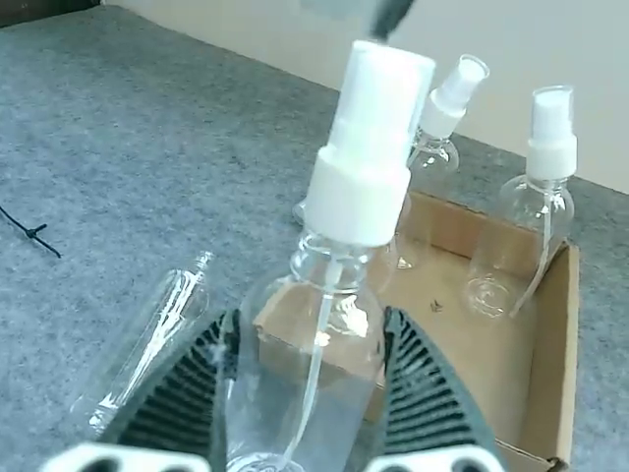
- Give me the range from the camera to the capped bottle near (329, 285).
A: 6.7 cm
B: 10.4 cm
- B
- Determine whether the spot at (154, 131) is located at a distance greater than 20 cm from the camera.
A: No
B: Yes
- B
- Is the spot at (477, 213) less than 20 cm from the camera?
A: Yes
B: No
- B
- From the camera's point of view, is the spot at (556, 158) or the spot at (390, 29) farther away?
A: the spot at (556, 158)
B: the spot at (390, 29)
- B
- Quick one: depth of the spot at (118, 346)?
A: 24.8 cm
B: 14.5 cm
- A
- does the camera sit more than 25 cm from the spot at (364, 303)
A: No
B: Yes
- A
- How much distance separates the camera from the spot at (14, 177)?
A: 12.7 cm
B: 34.7 cm
C: 21.0 cm
- B
